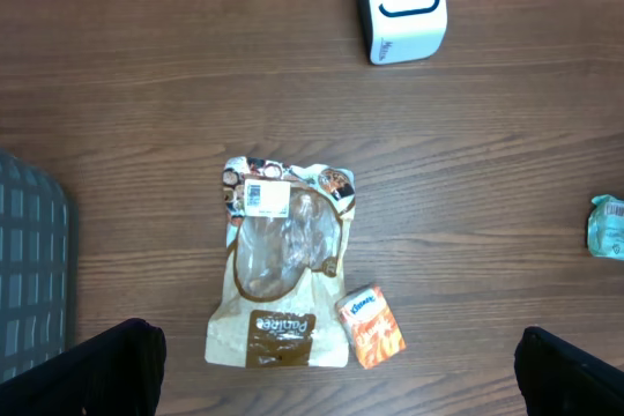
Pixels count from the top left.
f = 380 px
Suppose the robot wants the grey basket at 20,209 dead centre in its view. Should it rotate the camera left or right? left
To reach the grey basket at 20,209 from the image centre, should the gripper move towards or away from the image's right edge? away from
